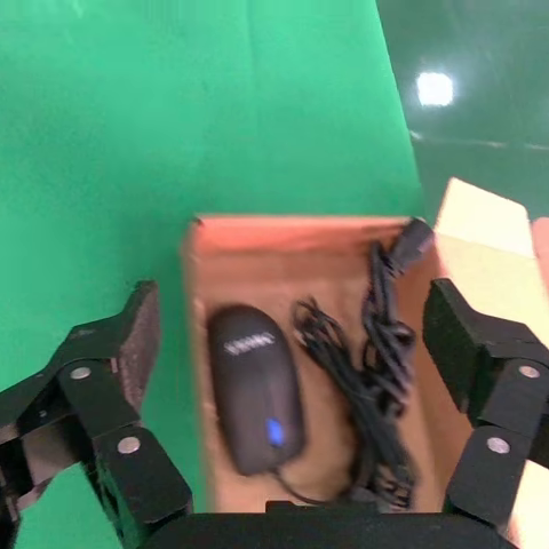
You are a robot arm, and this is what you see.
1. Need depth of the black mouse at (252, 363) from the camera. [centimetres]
Close to 29.2 cm.
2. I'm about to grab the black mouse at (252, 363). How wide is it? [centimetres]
The black mouse at (252, 363): about 5.1 cm.
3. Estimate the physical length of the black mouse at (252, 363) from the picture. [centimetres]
Probably 10.0 cm.
